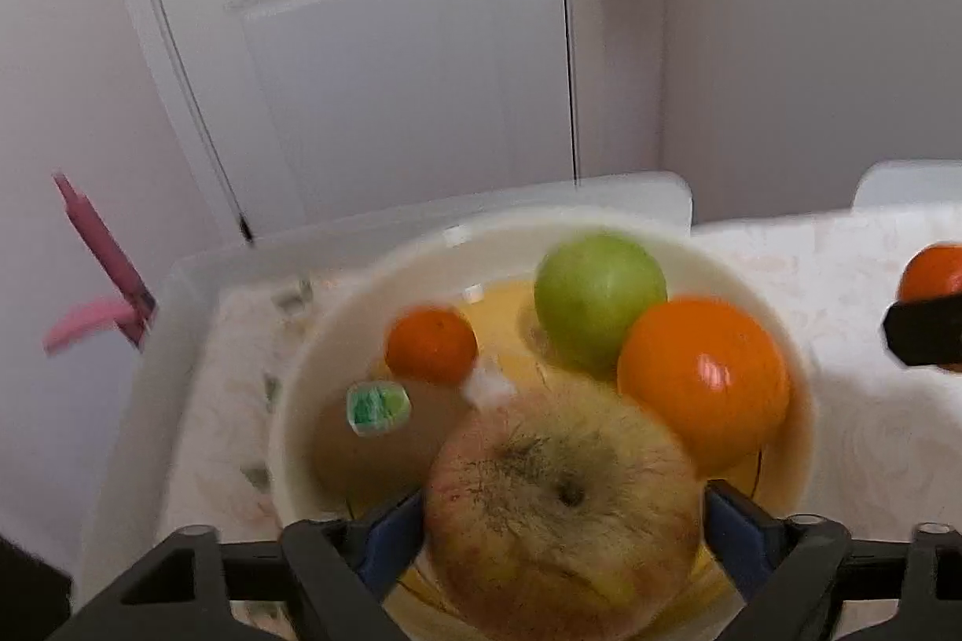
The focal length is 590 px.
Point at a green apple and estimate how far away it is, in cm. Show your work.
Pixel: (596, 281)
Edge pixels: (553, 346), (633, 241)
Size in the image = √((633 − 553)² + (346 − 241)²) = 132 px
Actual size ≈ 5.0 cm
Depth = focal length × actual size ÷ size in the image = 590 × 5.0 ÷ 132 = 22.3 cm
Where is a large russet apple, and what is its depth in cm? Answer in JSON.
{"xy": [561, 501], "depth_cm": 11.7}
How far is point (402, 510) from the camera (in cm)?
11.5
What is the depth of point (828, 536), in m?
0.093
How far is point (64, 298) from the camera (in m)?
0.599
